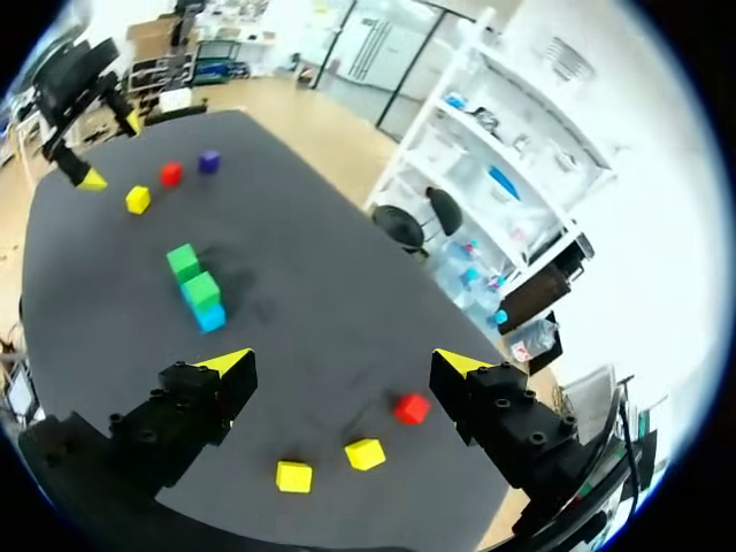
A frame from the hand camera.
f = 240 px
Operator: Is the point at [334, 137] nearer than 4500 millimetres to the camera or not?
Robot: Yes.
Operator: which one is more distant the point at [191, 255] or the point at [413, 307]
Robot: The point at [413, 307].
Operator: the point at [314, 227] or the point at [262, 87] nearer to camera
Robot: The point at [314, 227].
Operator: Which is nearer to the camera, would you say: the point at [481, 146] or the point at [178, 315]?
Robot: The point at [178, 315].
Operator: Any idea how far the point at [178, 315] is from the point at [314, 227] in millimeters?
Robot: 265 millimetres.
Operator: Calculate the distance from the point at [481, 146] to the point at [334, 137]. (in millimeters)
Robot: 1618 millimetres.
